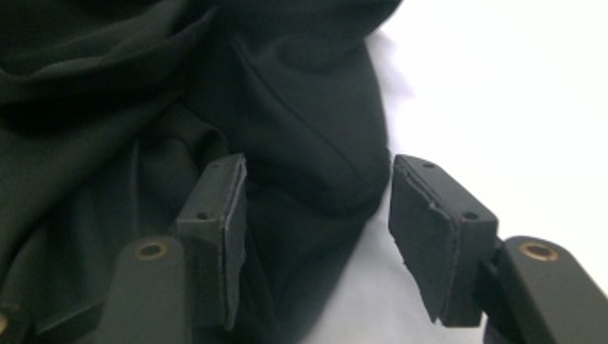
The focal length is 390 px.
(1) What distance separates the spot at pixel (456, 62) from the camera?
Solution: 17.4 cm.
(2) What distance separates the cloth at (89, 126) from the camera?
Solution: 15.3 cm.
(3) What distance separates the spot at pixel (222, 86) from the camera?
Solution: 16.7 cm.
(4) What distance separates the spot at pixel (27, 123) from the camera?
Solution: 15.5 cm.
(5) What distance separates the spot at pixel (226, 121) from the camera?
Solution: 16.1 cm.
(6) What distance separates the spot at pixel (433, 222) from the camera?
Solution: 8.0 cm.
